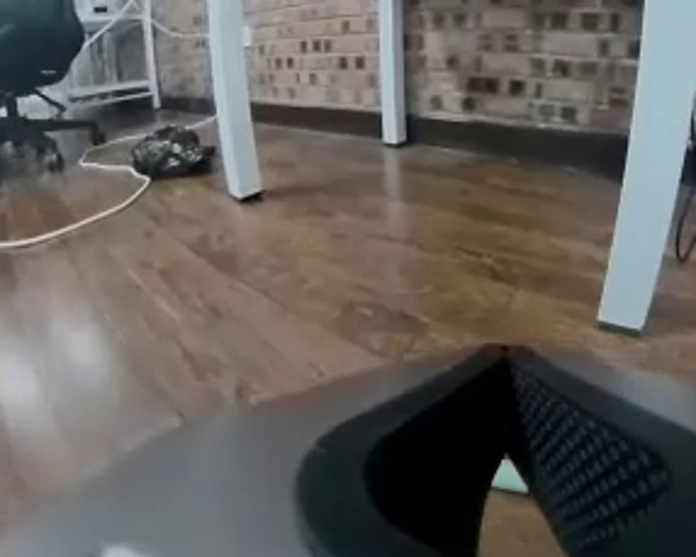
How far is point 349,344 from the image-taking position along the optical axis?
1.361 feet

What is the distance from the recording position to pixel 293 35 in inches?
48.86

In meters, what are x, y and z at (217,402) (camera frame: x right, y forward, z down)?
(-0.124, 0.375, 0.117)

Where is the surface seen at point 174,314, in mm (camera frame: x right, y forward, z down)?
(-218, 495, 51)

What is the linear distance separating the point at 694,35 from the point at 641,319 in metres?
0.288

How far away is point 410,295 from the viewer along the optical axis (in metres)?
0.467

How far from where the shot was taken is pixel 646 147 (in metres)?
0.222

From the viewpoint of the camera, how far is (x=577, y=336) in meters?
0.347

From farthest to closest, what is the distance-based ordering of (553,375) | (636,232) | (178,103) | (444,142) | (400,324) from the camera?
(178,103), (444,142), (400,324), (636,232), (553,375)

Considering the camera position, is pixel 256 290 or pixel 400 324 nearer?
pixel 400 324

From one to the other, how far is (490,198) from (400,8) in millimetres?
640

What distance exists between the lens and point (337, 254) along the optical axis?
576mm

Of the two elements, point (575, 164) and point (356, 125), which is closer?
point (575, 164)

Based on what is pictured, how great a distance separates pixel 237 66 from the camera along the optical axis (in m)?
0.661

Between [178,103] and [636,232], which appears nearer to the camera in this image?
[636,232]

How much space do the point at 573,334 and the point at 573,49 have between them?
0.710 meters

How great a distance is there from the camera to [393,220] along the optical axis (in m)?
0.646

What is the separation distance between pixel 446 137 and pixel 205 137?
0.976 meters

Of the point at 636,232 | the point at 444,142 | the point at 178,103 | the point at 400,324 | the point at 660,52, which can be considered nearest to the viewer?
the point at 660,52

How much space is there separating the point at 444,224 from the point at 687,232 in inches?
17.07

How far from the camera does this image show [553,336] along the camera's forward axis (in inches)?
14.00

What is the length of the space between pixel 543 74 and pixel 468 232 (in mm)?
515

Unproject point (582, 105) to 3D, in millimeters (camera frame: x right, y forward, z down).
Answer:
(543, 680, -401)
